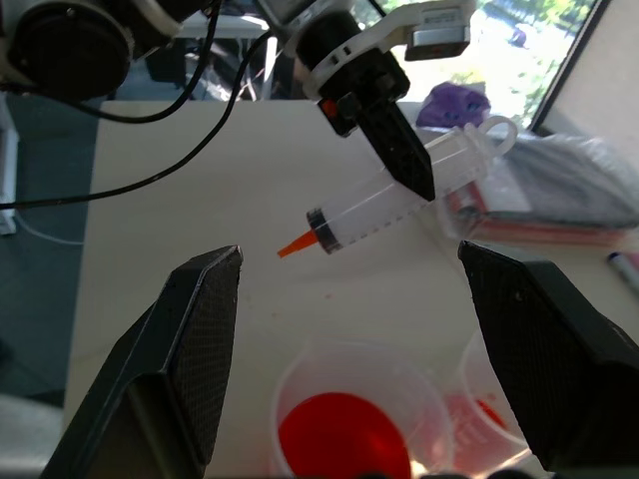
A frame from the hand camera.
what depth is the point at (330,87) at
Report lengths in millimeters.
252 millimeters
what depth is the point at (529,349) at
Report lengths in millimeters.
71 millimeters
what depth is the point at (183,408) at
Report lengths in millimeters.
61 millimeters
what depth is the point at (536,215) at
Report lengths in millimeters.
456 millimeters
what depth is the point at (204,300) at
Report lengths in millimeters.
71 millimeters
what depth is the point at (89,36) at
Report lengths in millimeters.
234 millimeters
